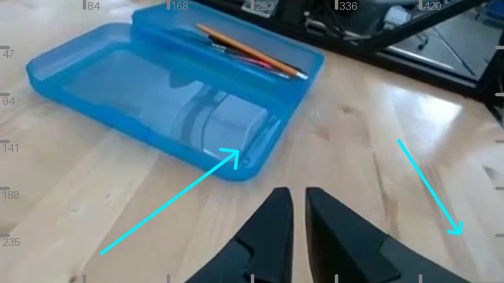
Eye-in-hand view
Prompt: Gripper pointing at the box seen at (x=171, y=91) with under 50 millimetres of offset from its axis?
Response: nope

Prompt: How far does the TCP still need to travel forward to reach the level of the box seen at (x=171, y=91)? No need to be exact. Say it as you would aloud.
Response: two hundred eighty-two millimetres

